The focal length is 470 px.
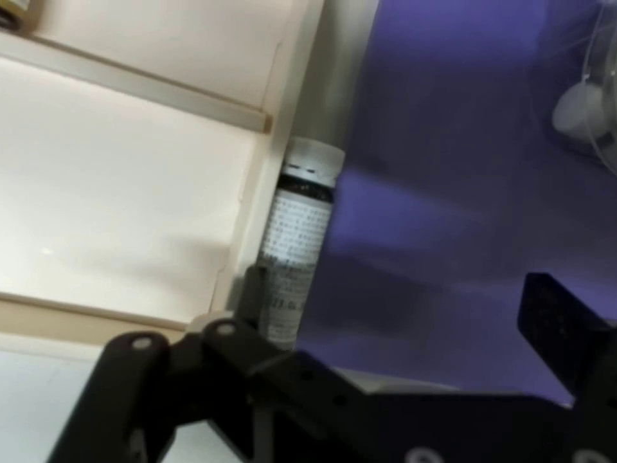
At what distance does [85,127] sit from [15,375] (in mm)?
92

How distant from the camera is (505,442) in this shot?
8.3cm

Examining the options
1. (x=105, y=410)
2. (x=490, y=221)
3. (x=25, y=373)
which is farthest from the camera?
(x=490, y=221)

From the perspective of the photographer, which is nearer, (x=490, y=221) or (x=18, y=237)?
(x=18, y=237)

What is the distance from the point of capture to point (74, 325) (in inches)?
6.59

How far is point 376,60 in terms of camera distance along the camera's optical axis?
0.19m

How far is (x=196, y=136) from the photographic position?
0.569 feet

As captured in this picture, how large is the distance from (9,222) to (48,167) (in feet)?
0.07

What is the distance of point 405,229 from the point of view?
0.20 metres

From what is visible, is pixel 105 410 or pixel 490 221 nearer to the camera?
pixel 105 410

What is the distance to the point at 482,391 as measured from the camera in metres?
0.22

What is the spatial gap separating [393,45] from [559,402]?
7.43 inches

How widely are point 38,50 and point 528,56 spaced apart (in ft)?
0.62

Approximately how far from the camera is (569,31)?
0.20 meters

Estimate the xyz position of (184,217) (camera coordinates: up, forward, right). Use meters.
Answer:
(0.005, 0.176, -0.047)

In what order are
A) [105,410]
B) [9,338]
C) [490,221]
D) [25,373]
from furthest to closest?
[490,221], [25,373], [9,338], [105,410]

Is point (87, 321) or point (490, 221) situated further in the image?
point (490, 221)

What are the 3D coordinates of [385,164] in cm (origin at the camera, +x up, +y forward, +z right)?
(2.7, 19.3, 3.1)

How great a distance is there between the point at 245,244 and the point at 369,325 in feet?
0.23

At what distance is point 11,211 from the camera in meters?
0.16

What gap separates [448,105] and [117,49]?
0.423 feet

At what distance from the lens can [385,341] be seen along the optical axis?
20.5 centimetres

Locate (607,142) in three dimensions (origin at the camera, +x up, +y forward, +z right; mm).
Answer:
(31, 163, 103)
